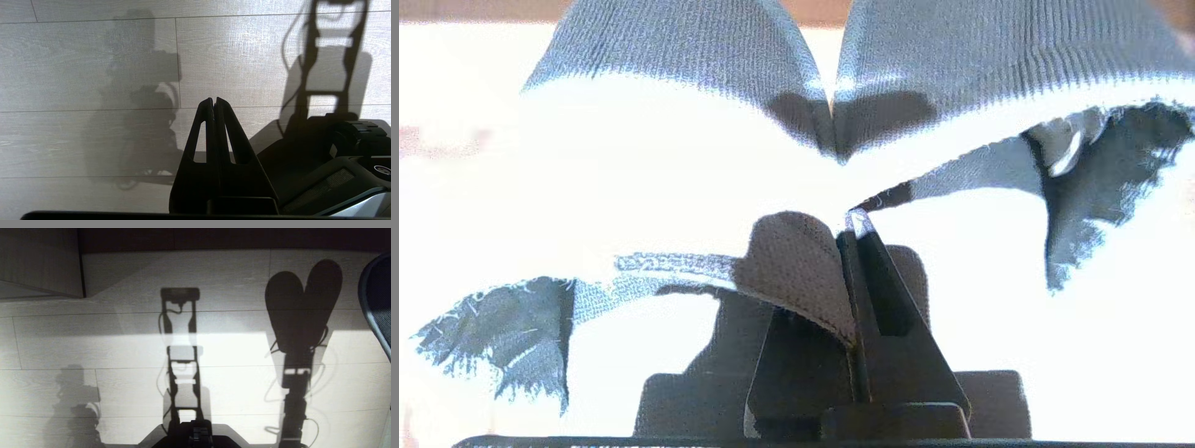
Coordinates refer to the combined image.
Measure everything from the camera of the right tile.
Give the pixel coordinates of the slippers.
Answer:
(692, 55)

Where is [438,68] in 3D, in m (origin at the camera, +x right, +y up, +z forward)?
(-0.395, 0.170, 0.438)

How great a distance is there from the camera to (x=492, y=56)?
440mm

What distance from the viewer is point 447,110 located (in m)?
0.44

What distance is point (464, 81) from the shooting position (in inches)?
17.25

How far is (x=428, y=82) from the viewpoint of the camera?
0.44 m

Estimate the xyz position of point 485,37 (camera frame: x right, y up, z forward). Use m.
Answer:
(-0.345, 0.205, 0.440)

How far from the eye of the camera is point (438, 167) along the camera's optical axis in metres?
0.44

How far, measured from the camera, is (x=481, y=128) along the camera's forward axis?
0.44 metres

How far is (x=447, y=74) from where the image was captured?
43.8 centimetres

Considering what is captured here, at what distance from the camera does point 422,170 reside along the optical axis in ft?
1.43
